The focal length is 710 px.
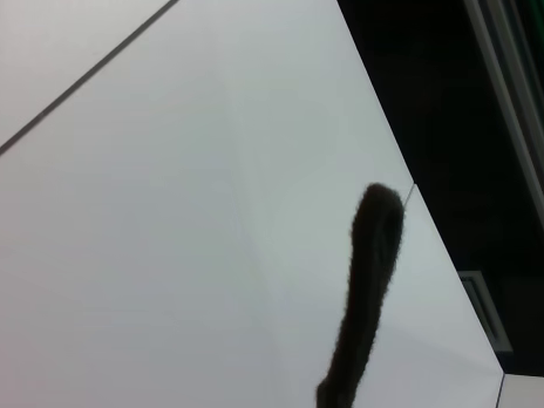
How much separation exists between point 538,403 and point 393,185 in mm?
504

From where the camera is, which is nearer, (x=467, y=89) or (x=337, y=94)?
(x=337, y=94)

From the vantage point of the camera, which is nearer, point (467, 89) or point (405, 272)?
point (405, 272)

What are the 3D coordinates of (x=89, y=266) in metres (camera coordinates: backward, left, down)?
(-0.504, 0.127, 0.044)

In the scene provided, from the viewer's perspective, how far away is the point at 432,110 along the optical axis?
2.90m

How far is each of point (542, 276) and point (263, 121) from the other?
342.8cm

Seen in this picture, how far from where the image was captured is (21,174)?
1.532 ft

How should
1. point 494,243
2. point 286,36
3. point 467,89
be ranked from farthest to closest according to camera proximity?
point 494,243
point 467,89
point 286,36

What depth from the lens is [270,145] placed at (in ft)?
2.34

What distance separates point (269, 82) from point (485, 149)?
8.293 feet

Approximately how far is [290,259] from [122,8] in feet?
0.96

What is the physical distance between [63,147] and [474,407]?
2.775 ft

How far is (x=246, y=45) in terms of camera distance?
70.1 centimetres

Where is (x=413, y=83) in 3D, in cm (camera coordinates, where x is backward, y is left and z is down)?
(-276.7, -54.8, -46.7)

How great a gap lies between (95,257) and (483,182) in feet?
9.83

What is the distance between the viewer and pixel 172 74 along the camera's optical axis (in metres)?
0.60

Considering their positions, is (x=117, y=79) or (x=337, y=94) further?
(x=337, y=94)

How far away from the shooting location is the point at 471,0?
7.694ft

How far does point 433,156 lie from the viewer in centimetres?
317.6

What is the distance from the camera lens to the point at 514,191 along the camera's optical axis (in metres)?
3.31

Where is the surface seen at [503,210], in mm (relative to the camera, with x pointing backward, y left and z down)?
(-3458, -1126, 31)

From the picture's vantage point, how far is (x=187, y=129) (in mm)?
608

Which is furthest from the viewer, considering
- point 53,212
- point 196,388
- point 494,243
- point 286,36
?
point 494,243
